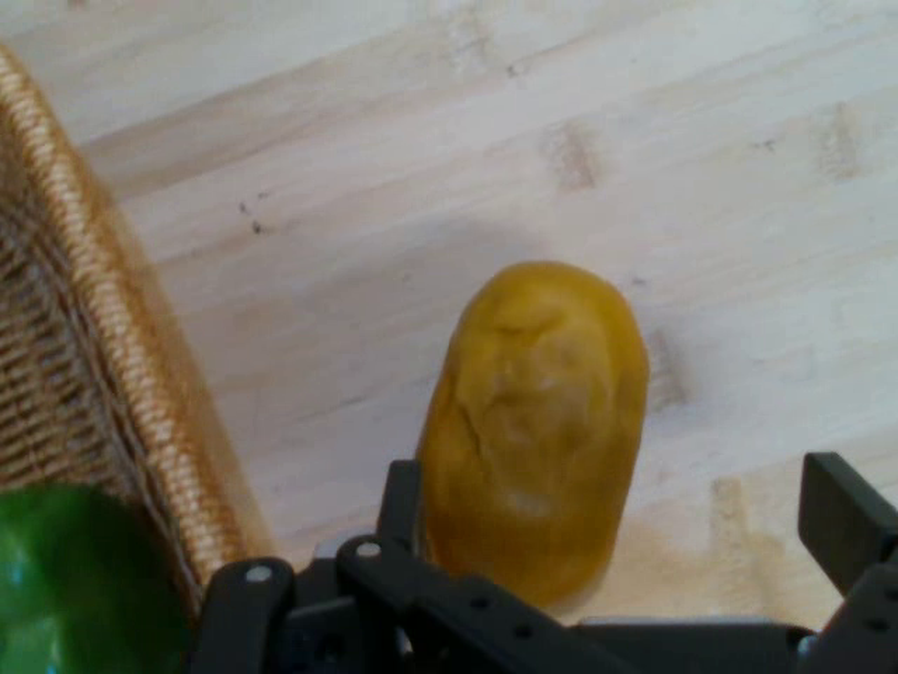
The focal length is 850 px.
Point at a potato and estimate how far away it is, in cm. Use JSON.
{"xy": [533, 420], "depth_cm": 19.7}
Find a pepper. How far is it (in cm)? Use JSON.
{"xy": [70, 589], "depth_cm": 18.7}
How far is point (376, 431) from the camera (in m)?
0.260
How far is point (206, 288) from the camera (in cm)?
27.5
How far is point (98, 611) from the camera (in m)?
0.192
